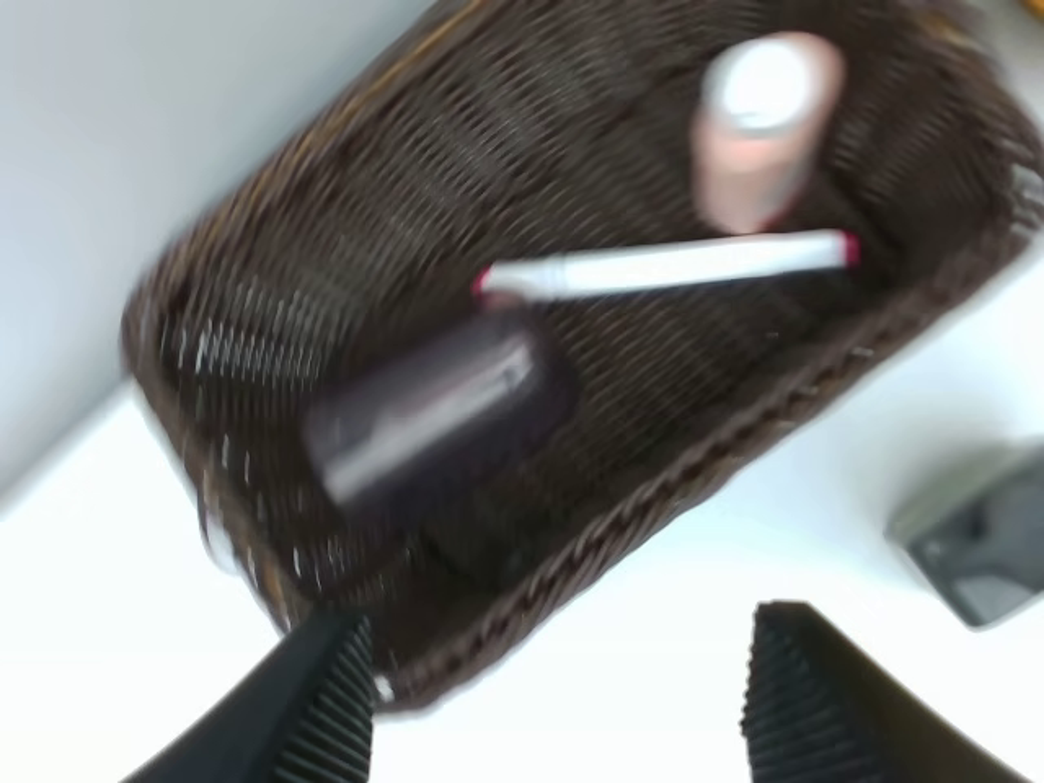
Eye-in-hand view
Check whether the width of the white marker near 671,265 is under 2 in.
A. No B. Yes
B. Yes
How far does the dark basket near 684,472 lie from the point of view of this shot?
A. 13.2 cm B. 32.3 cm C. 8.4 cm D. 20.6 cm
B. 32.3 cm
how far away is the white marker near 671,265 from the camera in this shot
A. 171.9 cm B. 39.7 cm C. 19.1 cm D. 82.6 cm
B. 39.7 cm
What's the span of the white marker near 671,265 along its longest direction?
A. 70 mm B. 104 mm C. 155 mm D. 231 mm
C. 155 mm
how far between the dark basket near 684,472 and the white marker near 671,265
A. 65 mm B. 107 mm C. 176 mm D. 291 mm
B. 107 mm
